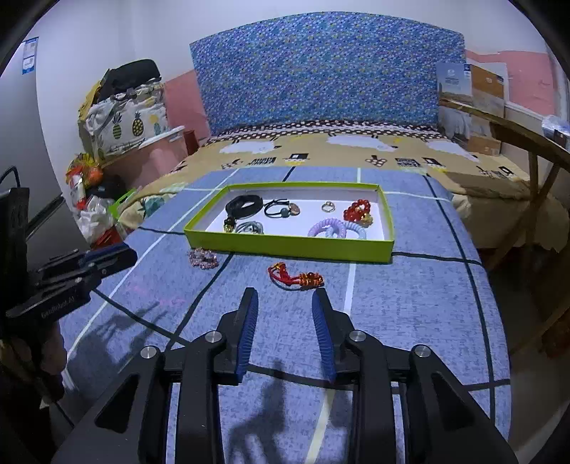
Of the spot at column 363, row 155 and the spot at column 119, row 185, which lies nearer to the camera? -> spot at column 363, row 155
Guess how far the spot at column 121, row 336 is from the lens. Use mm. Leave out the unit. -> 187
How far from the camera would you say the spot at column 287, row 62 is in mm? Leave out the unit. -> 1075
